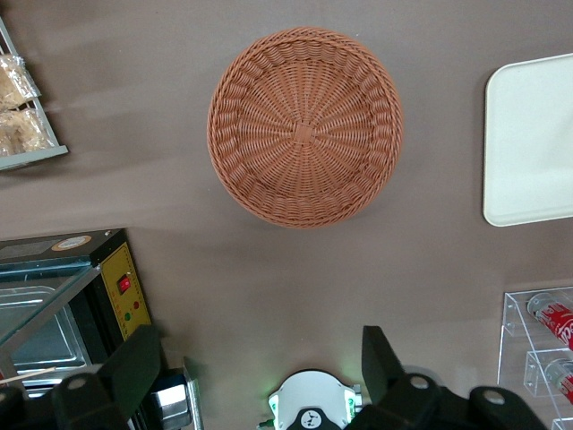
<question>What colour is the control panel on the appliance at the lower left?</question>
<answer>Yellow</answer>
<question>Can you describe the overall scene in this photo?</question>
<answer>A grey-brown surface is seen from above, with a round woven basket near the top centre and a white rectangular tray at the right. Packaged food sits in a grey rack at the upper left, and a black and yellow appliance with a glass front is at the lower left. Red cans rest in a clear holder at the lower right, while dark robot parts and a white device are along the bottom edge.</answer>
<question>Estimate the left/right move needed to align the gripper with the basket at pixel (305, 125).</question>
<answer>4.1 cm to the right</answer>
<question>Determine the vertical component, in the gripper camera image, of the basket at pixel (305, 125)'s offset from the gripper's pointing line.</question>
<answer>13.5 cm up</answer>
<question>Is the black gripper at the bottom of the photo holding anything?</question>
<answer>No, the gripper does not appear to be holding anything.</answer>
